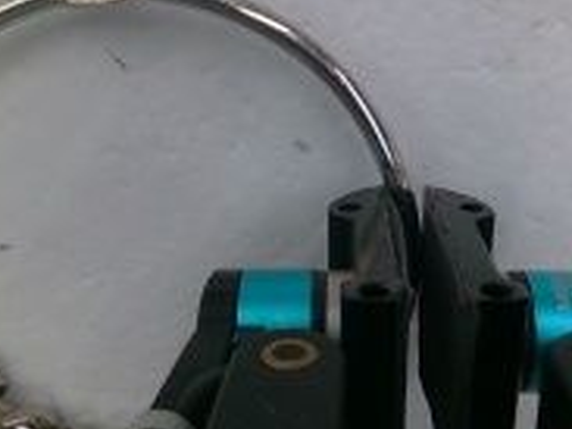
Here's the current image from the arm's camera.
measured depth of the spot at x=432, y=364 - 8 cm
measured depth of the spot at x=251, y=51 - 11 cm
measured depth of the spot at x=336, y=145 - 11 cm
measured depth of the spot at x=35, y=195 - 12 cm
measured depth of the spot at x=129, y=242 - 12 cm
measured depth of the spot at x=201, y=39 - 11 cm
